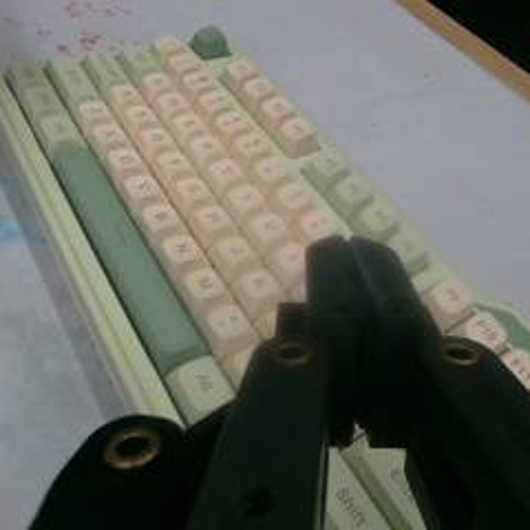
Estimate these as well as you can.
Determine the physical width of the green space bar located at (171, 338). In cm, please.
1.7 cm

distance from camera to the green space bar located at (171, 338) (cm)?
16.5 cm

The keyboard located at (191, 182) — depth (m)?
0.213 m

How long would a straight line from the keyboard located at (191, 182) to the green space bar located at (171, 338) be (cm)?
7.9 cm

